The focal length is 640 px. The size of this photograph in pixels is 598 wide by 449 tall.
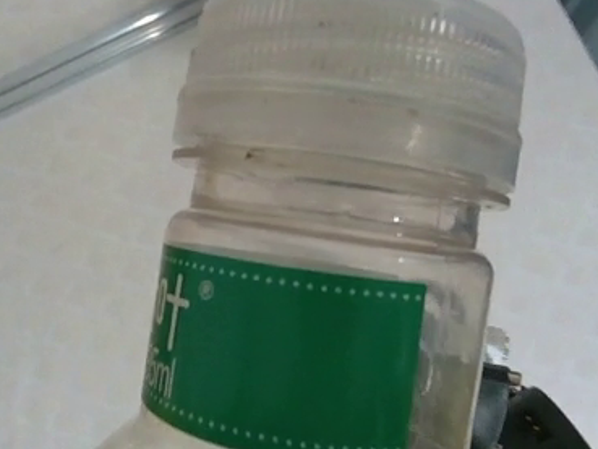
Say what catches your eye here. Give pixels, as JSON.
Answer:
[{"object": "green label", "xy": [292, 360]}]

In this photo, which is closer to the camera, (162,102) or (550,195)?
(550,195)

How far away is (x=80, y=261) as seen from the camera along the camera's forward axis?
2.592 ft

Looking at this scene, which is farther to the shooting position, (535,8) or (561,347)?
(535,8)

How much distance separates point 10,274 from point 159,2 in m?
0.395

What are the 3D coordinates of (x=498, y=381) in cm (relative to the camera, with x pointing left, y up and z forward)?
(-7.4, -5.8, 23.5)

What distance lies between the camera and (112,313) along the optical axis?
0.776m

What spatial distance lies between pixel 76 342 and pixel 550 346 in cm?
56.7

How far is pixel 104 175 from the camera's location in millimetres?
809

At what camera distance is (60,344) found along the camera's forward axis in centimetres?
77.2

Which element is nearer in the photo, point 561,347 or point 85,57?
point 561,347

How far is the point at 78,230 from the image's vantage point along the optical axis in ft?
2.617

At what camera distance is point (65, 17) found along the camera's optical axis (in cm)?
75.2

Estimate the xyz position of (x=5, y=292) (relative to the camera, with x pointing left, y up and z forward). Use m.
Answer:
(0.373, -0.087, 0.787)

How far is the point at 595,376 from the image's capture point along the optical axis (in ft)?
2.398

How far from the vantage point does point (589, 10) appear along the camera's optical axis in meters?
2.875

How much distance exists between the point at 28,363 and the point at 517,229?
62.0 centimetres

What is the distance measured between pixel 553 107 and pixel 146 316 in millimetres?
561
